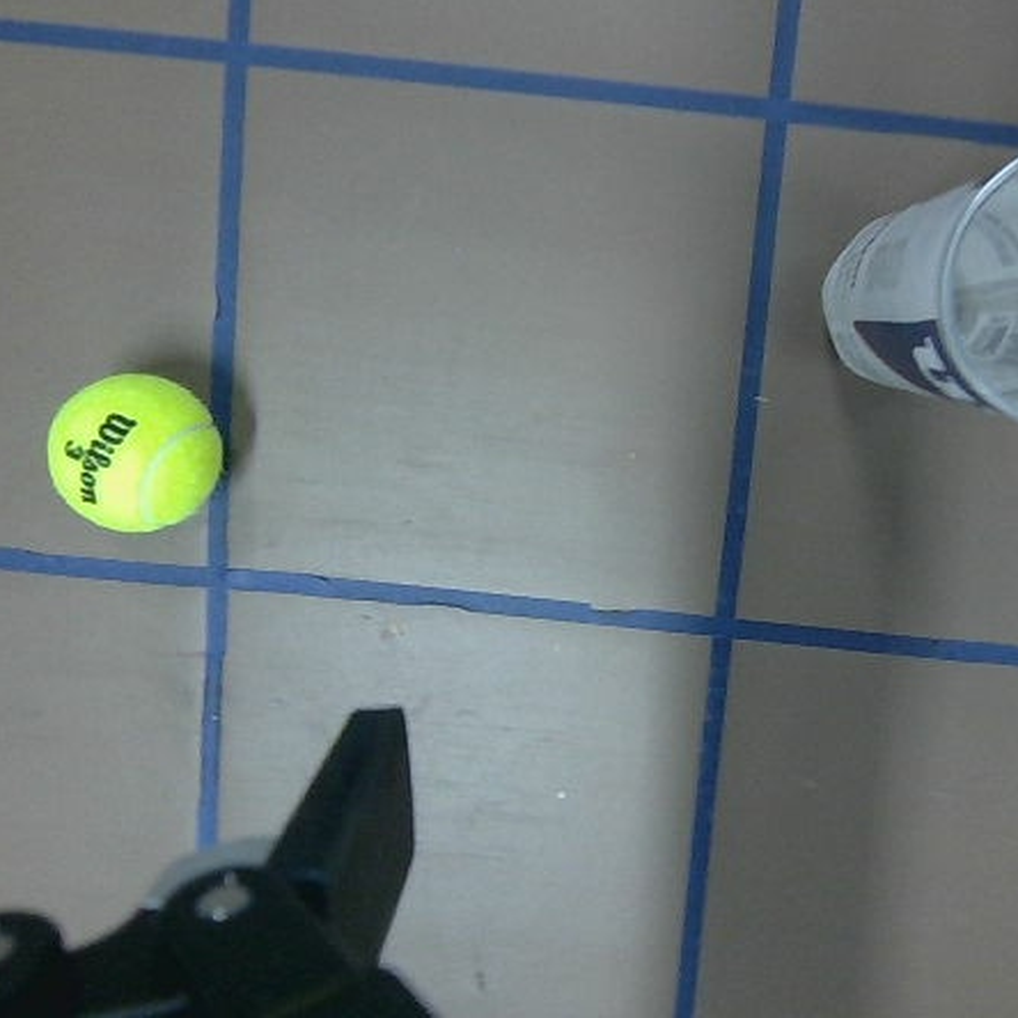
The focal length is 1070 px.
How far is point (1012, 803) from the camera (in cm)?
51.5
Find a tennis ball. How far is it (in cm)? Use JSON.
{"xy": [134, 439], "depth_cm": 42.8}
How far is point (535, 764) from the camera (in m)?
0.511
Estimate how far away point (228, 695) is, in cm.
50.6
